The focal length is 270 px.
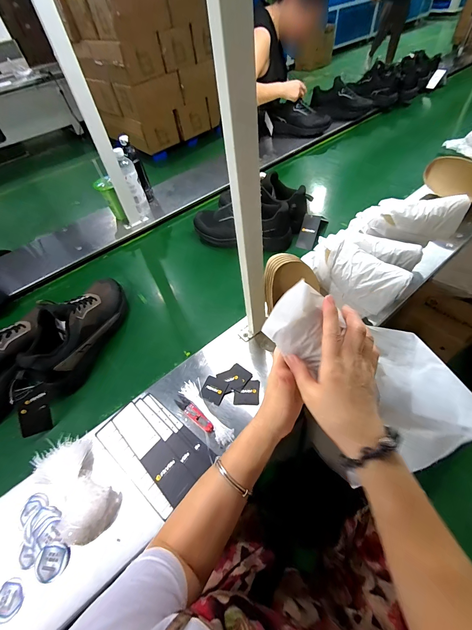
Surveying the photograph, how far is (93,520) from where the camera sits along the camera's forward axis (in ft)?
1.402

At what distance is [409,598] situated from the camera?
0.846 feet

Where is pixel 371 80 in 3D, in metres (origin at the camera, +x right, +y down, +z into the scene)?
(0.691, -1.192, 1.381)

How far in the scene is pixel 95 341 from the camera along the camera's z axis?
65.9cm

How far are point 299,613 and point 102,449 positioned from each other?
40.7 cm

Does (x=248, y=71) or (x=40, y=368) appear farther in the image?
(x=40, y=368)

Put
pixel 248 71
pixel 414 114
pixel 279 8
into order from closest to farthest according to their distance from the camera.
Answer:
pixel 248 71 < pixel 279 8 < pixel 414 114

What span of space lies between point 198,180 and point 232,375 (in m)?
0.829

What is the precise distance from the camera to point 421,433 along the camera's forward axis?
0.370m

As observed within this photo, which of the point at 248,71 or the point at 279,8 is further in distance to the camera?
the point at 279,8

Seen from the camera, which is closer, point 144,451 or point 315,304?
point 315,304

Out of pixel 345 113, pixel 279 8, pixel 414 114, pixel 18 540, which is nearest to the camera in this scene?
pixel 18 540

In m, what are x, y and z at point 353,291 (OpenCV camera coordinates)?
(0.238, -0.048, 0.548)

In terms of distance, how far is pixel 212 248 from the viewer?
3.038 feet

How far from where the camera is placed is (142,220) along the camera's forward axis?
3.239 ft

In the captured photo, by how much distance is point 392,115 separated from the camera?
1405 millimetres

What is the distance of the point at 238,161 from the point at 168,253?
61.2 cm

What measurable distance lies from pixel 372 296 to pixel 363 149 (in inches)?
40.26

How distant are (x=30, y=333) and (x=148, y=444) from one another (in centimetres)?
42.7

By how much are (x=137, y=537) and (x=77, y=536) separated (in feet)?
0.289

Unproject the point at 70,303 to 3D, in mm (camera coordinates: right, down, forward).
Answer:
(-382, -25, 627)

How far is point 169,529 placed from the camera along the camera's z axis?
0.346 meters

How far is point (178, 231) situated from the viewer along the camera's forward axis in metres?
0.974
